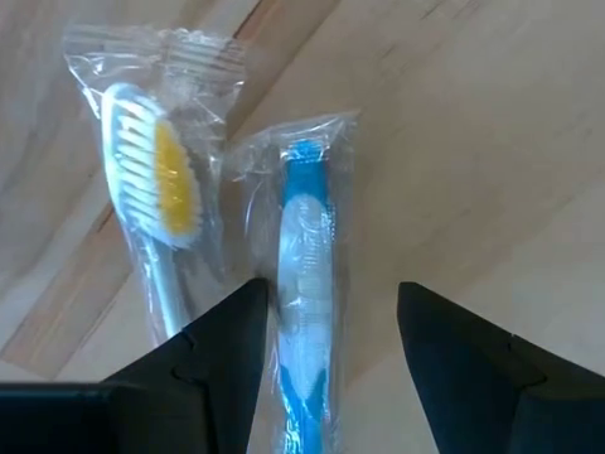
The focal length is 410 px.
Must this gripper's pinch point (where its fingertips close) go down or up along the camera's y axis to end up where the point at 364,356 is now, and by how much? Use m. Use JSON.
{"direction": "down", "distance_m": 0.018}

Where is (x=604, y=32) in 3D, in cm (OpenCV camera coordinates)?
(6.2, -4.0, 8.5)

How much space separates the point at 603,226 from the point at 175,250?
11.0 cm

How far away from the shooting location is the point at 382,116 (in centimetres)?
8.7

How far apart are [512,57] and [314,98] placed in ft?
0.137

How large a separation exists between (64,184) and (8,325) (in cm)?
4.3

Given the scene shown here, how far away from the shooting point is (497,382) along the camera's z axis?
6.1 cm

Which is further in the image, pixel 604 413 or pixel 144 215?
pixel 144 215

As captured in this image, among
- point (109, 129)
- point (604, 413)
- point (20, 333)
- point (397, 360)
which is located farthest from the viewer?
point (397, 360)

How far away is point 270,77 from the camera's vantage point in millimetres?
80

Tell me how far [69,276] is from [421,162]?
8.6cm

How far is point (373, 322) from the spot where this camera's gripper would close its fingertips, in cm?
1.5

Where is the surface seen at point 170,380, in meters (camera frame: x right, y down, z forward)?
(-0.019, 0.022, 0.057)

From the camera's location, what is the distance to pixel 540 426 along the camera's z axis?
0.053 meters

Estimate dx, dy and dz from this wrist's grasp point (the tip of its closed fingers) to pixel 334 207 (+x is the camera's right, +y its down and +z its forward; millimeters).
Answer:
(0, -24, -17)

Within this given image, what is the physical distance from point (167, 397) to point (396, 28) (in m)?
0.075

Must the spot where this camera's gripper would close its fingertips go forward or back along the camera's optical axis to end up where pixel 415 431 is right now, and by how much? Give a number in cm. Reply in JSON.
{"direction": "forward", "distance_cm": 3.2}

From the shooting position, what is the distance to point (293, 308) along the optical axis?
0.317 feet

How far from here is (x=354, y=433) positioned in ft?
0.452

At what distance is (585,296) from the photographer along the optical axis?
0.397ft

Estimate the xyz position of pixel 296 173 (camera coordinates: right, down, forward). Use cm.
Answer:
(-0.1, -1.1, 8.6)

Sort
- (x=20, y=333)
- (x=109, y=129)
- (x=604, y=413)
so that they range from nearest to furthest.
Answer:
(x=604, y=413), (x=109, y=129), (x=20, y=333)

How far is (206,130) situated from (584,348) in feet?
0.442

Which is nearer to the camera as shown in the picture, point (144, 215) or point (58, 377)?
point (144, 215)

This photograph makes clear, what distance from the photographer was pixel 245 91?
80 millimetres

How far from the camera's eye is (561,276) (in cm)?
11.6

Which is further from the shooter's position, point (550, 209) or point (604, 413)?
point (550, 209)
